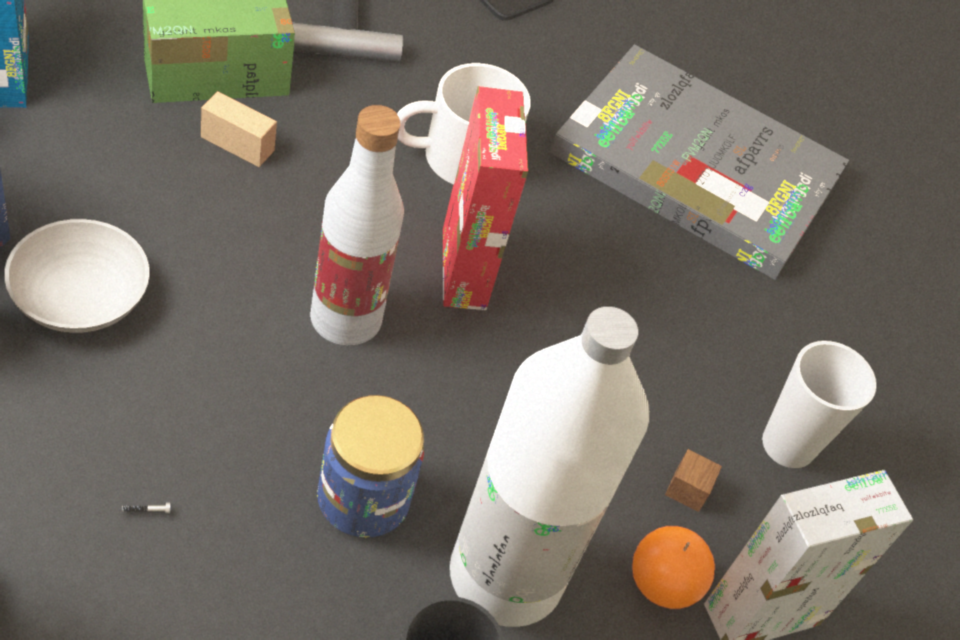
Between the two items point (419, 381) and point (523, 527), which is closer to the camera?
point (523, 527)

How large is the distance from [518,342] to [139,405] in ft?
1.041

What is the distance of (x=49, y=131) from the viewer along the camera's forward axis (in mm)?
1205

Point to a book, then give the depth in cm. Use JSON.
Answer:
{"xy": [700, 159], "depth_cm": 129.6}

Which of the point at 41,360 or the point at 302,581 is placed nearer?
the point at 302,581

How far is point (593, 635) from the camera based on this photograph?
1.006 meters

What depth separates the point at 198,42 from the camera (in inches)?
47.37

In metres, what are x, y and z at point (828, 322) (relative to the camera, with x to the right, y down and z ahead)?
(0.316, 0.002, 1.235)

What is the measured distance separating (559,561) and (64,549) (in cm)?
35.4

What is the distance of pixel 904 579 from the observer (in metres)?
1.084

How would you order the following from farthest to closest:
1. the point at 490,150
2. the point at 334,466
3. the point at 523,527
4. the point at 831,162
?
1. the point at 831,162
2. the point at 490,150
3. the point at 334,466
4. the point at 523,527

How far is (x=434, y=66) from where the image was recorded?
134.5cm

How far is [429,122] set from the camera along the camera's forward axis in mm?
1297

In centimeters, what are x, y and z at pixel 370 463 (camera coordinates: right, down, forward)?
(-7.6, 10.0, 94.8)

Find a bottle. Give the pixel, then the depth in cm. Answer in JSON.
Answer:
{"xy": [551, 470], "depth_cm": 82.8}

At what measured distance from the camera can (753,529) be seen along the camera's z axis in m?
1.087

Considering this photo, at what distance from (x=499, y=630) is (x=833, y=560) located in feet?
0.769

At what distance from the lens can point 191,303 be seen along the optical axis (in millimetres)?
1121

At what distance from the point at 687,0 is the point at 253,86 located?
0.504 meters
